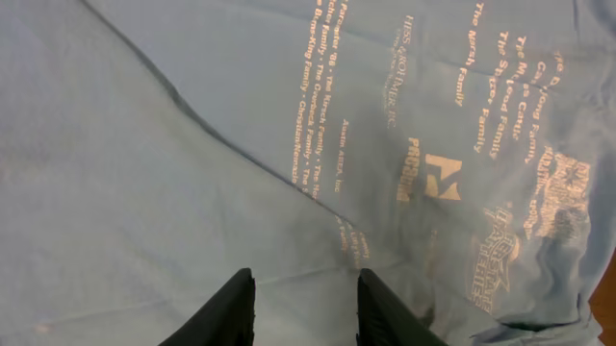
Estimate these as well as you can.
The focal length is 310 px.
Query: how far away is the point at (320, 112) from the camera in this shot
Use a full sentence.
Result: The estimated depth of the point at (320, 112) from the camera is 9.0 in.
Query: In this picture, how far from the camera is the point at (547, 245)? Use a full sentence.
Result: From the viewpoint of this photo, the point at (547, 245) is 12.5 in away.
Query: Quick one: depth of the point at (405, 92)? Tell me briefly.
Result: The point at (405, 92) sits 9.6 in from the camera.
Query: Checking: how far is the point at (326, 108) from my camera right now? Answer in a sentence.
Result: The camera's distance to the point at (326, 108) comes out to 9.0 in.
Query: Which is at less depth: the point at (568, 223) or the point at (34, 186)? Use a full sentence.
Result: Comparing the point at (568, 223) with the point at (34, 186), the nearer to the camera is the point at (34, 186).
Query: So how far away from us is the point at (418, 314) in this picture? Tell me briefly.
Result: The point at (418, 314) is at a depth of 11.3 in.
